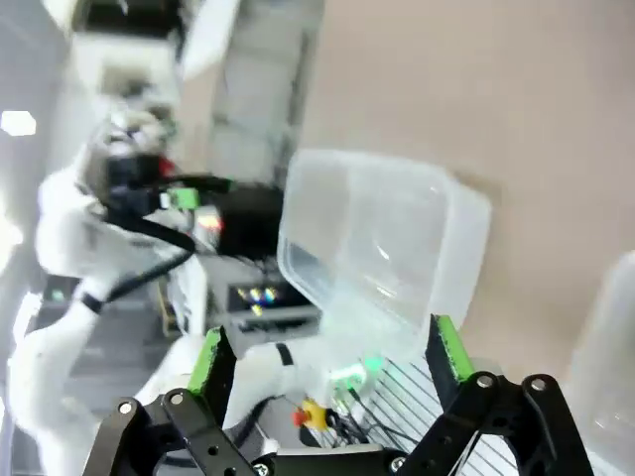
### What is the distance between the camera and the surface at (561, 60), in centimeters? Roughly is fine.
~28 centimeters

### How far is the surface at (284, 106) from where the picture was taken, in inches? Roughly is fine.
~92 inches

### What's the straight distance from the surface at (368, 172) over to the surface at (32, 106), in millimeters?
~3851 millimeters

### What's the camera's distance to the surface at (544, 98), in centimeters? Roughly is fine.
~31 centimeters

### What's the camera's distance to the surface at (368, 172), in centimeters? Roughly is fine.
~57 centimeters

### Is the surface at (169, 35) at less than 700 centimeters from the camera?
yes

